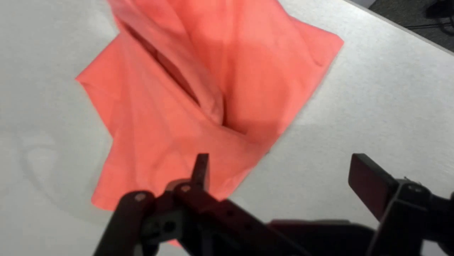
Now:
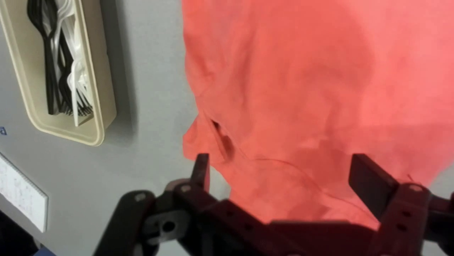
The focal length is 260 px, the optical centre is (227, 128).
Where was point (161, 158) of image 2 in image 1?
[25, 165]
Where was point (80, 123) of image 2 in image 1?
out of view
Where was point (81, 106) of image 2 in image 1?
out of view
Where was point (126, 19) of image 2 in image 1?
out of view
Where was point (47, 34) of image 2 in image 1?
out of view
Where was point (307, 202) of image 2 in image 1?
hidden
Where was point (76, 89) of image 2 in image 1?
out of view
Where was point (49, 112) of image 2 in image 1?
out of view
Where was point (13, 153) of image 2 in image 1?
out of view
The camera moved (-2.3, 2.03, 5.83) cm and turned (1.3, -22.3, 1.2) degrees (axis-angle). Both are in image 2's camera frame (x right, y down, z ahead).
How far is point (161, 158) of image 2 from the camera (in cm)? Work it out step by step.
Match in image 1: (25, 165)
Lens distortion: small
Without the rotation = (25, 165) rotated by (-1.3, 22.3, -1.2) degrees = (155, 166)
Parallax in y = 166 − 158 = 8 px, too small to triangulate
Estimated depth ≈ 36.0 cm
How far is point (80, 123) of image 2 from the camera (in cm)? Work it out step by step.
Match in image 1: out of view, so can't triangulate
Estimated depth ≈ 36.3 cm
